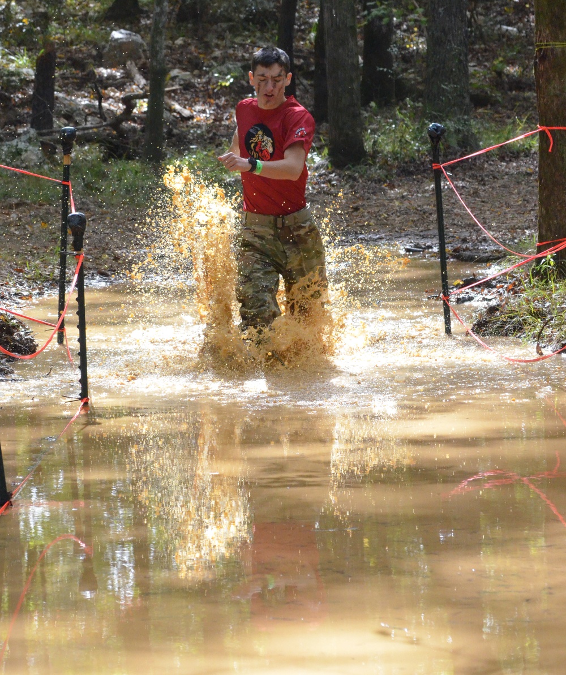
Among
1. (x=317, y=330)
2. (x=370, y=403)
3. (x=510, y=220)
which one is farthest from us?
(x=510, y=220)

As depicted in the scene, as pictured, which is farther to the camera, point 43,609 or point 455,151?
point 455,151

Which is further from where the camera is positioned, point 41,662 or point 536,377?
point 536,377

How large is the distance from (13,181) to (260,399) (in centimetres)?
1914

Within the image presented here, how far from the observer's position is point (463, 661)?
4891 mm

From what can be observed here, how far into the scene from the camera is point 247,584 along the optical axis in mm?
5883

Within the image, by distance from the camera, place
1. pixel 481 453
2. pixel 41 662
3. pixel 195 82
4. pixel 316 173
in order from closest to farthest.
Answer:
pixel 41 662 → pixel 481 453 → pixel 316 173 → pixel 195 82

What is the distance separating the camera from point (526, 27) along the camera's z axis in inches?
2160

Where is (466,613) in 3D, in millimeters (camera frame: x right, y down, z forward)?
(535, 804, 5406)

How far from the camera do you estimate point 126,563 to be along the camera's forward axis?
6.25 metres

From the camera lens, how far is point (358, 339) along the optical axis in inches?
571

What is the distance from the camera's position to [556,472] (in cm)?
802

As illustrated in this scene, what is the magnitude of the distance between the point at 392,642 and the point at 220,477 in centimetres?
307

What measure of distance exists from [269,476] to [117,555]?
6.01 feet

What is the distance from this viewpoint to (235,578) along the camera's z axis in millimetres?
5980

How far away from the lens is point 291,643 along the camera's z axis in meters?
5.12

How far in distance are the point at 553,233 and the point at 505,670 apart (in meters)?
10.6

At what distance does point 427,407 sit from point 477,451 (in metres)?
1.77

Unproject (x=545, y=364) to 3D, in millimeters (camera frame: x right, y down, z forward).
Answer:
(1758, 182, 12437)

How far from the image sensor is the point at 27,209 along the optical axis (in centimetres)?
2708

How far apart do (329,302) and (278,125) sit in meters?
1.60

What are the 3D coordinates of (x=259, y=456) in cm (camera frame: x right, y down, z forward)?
(-11, 56, 877)
